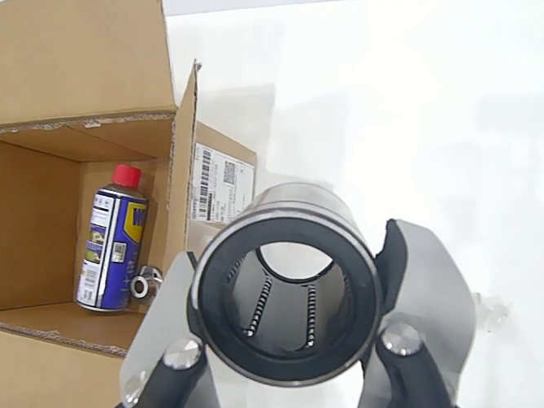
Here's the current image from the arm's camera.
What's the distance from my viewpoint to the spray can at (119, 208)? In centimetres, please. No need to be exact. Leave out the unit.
49
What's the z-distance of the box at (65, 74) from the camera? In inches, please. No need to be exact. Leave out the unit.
14
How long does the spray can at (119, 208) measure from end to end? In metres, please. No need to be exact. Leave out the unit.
0.19
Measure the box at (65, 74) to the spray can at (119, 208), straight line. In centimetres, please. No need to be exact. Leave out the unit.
17
